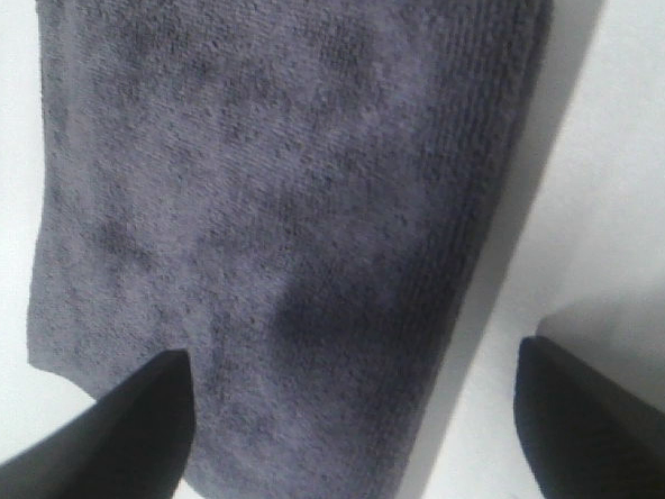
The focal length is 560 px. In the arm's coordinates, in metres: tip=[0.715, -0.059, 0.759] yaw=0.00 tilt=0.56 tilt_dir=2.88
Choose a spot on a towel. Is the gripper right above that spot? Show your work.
Towel: pixel (283, 214)
Going straight down, the gripper lands at: (370, 369)
Error right in the image ≈ -0.026 m
Error up in the image ≈ 0.033 m
Image right, in the arm's axes = (cos(yaw), sin(yaw)) = (cos(0.00), sin(0.00)) = (1.000, 0.000)
Image up, in the arm's axes = (-sin(yaw), cos(yaw)) = (0.000, 1.000)
Move = error right × image right + error up × image up = -0.026 × (1.000, 0.000) + 0.033 × (0.000, 1.000) = (-0.026, 0.033) m
New position = tip + move = (0.715, -0.059) + (-0.026, 0.033) = (0.689, -0.026) m
Length of the move = √((-0.026)² + 0.033²) = 0.042 m
Lined up (within 0.02 m)? 0.042 ≥ 0.02, so no
